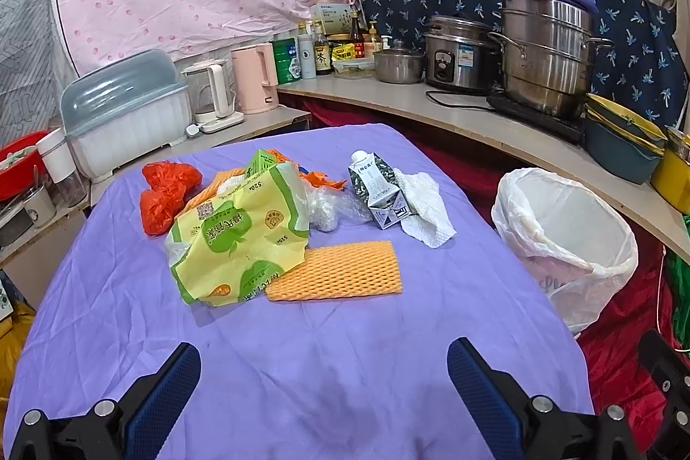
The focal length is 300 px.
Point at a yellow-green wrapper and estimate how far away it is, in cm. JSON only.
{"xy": [242, 239], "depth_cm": 29.1}
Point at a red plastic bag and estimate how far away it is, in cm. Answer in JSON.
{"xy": [165, 194], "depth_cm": 39.8}
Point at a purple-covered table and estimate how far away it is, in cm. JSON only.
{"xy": [321, 377], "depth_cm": 23.8}
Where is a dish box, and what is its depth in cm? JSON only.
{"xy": [128, 111], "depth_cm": 62.6}
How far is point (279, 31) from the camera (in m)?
1.01
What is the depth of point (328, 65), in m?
1.09
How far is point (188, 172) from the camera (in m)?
0.44
